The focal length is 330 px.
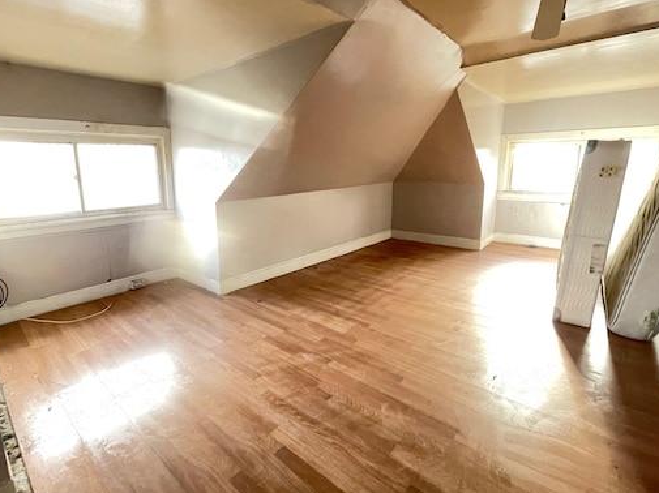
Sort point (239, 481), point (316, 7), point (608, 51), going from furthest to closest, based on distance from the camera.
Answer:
point (608, 51), point (316, 7), point (239, 481)

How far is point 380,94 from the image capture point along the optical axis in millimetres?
2971

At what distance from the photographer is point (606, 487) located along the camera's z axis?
149cm

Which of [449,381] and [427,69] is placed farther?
[427,69]

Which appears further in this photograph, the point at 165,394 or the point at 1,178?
the point at 1,178

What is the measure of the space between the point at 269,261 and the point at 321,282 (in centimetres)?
64

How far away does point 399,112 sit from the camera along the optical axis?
3.52 meters

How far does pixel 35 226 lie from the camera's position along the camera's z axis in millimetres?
2595

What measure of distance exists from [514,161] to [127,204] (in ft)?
17.7

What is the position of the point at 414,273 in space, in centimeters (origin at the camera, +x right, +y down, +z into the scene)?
(97, 30, 407)

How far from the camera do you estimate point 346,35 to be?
1.98 metres

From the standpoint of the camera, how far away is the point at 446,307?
3139mm

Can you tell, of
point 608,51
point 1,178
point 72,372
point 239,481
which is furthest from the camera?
point 608,51

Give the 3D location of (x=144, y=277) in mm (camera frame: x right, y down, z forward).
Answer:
(-2023, 326, 3433)

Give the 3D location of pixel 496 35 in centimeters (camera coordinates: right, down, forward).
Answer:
(127, -164, 261)

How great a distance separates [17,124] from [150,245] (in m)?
1.55

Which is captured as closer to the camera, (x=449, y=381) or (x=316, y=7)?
(x=316, y=7)

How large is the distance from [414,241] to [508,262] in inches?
59.7

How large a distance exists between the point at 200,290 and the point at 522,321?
2.95 meters

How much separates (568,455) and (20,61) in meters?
4.20

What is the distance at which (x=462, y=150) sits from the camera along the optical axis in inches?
175

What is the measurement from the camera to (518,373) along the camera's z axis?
222 centimetres

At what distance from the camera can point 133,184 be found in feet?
10.7
